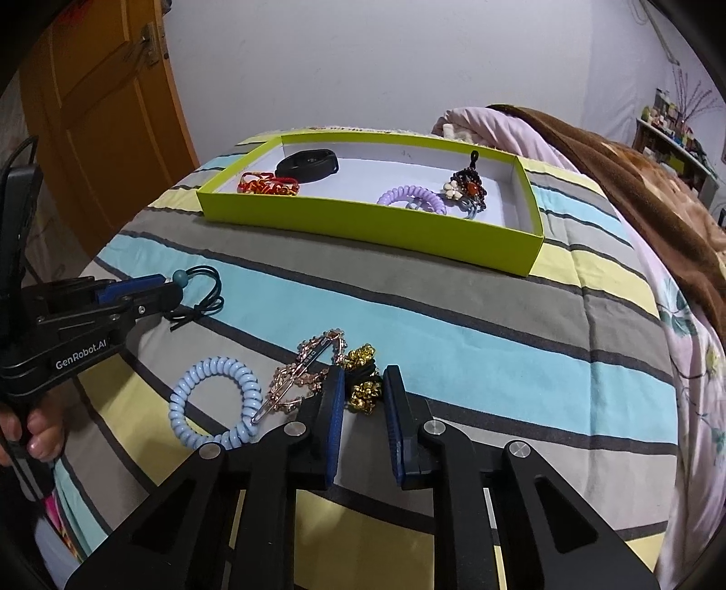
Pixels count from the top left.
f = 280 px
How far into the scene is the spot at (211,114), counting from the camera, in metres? 0.915
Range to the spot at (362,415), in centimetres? 11.8
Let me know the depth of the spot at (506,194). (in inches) 9.0
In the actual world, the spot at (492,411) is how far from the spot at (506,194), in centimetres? 21.1
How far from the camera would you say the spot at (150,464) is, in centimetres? 9.8
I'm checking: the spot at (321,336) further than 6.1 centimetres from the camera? Yes.
